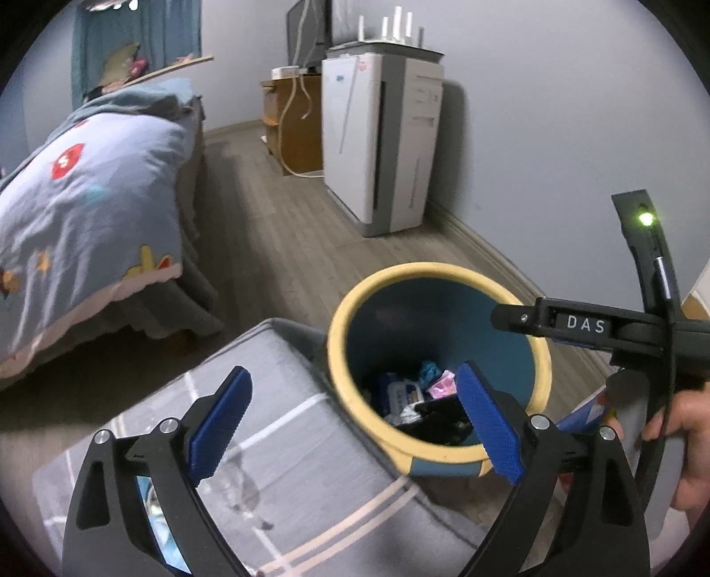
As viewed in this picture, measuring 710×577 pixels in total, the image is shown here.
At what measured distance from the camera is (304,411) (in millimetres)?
251

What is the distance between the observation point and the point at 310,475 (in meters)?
0.21

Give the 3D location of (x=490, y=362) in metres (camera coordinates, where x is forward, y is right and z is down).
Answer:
(0.367, 0.204, 0.104)

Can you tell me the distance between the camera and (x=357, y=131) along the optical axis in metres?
0.67

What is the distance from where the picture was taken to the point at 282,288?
2.288ft

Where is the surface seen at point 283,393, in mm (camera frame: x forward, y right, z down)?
(263, -74, 104)

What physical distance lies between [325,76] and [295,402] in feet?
3.12

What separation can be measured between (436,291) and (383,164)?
0.48 m

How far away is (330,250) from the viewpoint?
815 mm

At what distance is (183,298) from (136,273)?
166 mm

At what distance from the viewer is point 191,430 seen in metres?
0.07

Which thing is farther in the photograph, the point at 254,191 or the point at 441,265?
the point at 254,191

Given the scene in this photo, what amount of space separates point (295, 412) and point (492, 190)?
2.386 ft

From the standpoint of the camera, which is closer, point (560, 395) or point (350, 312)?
point (350, 312)

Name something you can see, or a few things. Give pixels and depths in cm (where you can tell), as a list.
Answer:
- wooden cabinet (289, 124): 104.3 cm
- white air purifier (377, 133): 63.1 cm
- grey striped cushion (289, 444): 22.7 cm
- blue quilt (89, 200)

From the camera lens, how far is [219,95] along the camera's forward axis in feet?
6.31

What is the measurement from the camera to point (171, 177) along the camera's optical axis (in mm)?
293

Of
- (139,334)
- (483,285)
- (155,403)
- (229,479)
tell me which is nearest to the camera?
(229,479)
